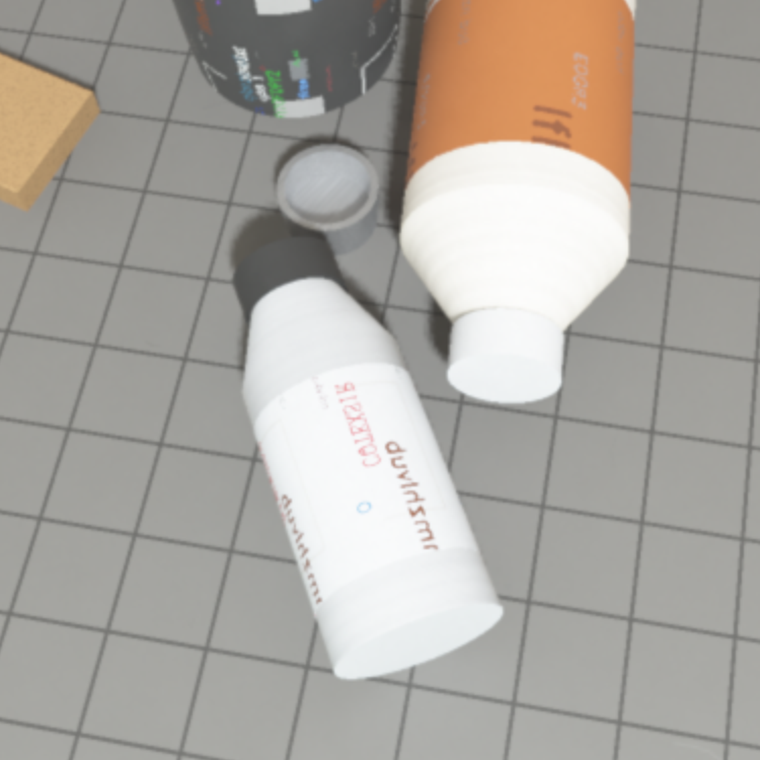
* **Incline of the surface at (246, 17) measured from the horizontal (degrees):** 89
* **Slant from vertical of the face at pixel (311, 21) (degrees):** 1
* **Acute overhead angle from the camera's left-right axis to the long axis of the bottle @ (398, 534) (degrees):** 71
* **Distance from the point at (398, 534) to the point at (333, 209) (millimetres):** 127
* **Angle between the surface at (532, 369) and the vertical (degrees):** 1
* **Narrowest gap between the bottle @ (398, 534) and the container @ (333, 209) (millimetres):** 11
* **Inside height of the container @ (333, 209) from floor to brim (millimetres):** 12
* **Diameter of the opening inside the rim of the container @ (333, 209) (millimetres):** 26
